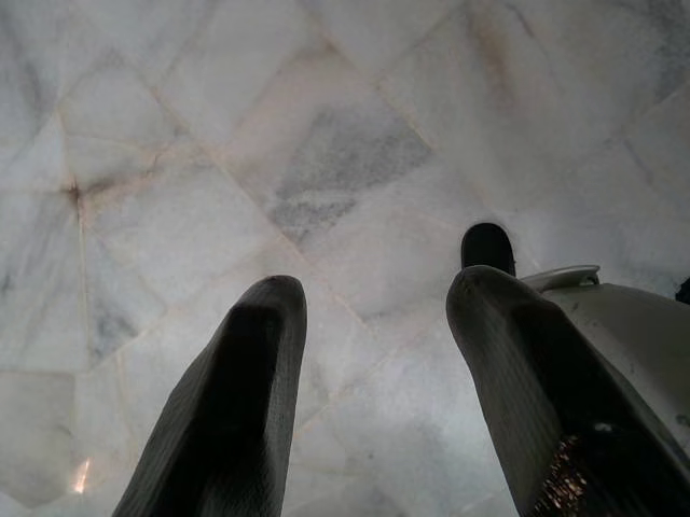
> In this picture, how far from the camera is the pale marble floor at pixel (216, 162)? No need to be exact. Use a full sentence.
The depth of the pale marble floor at pixel (216, 162) is 72 cm.
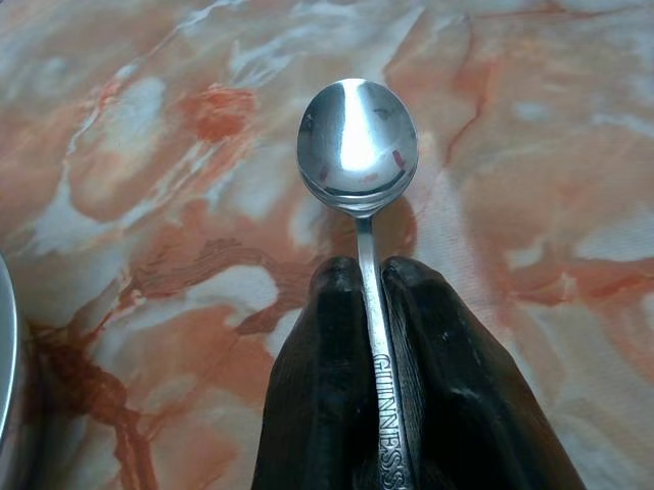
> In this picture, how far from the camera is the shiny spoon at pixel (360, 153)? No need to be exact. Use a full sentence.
The depth of the shiny spoon at pixel (360, 153) is 12 cm.
